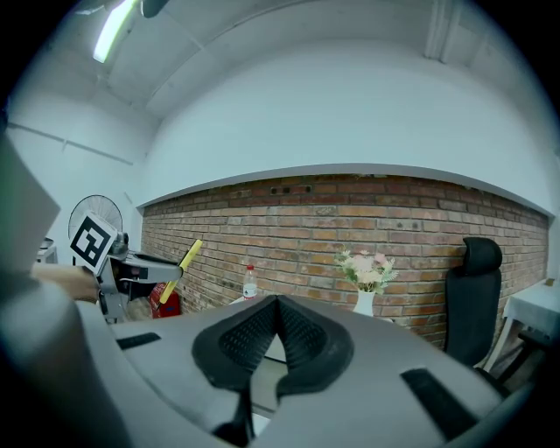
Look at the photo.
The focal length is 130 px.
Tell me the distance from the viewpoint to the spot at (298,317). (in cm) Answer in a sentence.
The depth of the spot at (298,317) is 7.7 centimetres.

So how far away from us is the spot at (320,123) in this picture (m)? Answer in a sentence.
The distance from the camera to the spot at (320,123) is 0.508 metres.

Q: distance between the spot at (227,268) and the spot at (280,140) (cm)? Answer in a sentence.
The segment joining the spot at (227,268) and the spot at (280,140) has a length of 78.0 centimetres.

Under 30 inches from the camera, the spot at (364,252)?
Yes.

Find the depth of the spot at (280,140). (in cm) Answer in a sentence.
From the lens, the spot at (280,140) is about 57.0 centimetres away.

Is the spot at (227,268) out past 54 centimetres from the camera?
Yes.

